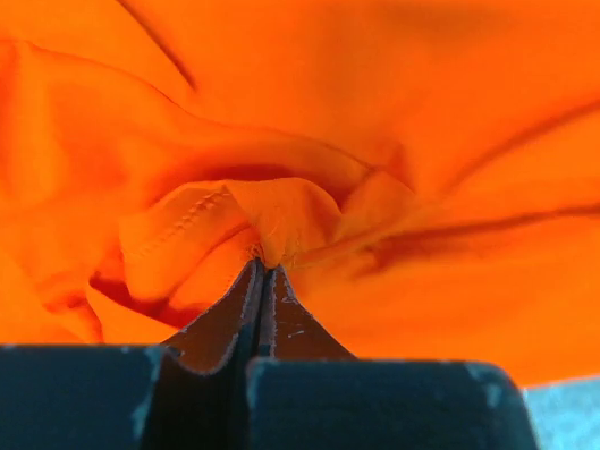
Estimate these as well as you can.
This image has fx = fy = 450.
The photo places point x=23, y=195 at a depth of 15.3 cm.
The z-distance from the camera to point x=581, y=329 is 26.3 cm.
Comparing point x=125, y=287 and point x=380, y=339, the more distant object is point x=380, y=339.
